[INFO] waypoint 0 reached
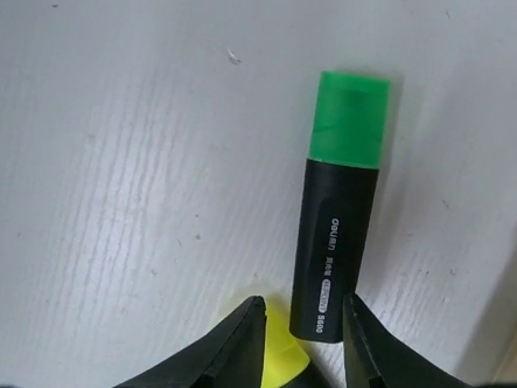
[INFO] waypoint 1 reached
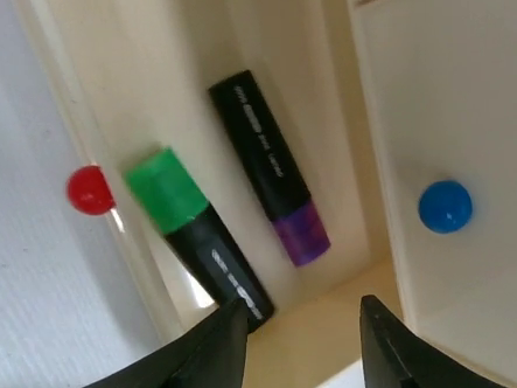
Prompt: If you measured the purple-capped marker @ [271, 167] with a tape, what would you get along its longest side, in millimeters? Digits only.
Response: 105

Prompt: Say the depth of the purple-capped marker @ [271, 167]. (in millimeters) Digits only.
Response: 236

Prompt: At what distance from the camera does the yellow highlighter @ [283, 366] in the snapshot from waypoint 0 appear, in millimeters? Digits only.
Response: 188

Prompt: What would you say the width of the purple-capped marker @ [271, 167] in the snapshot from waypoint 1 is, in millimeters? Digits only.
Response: 26

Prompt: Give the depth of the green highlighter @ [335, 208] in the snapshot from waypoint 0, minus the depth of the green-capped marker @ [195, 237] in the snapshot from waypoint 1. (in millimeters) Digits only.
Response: -51

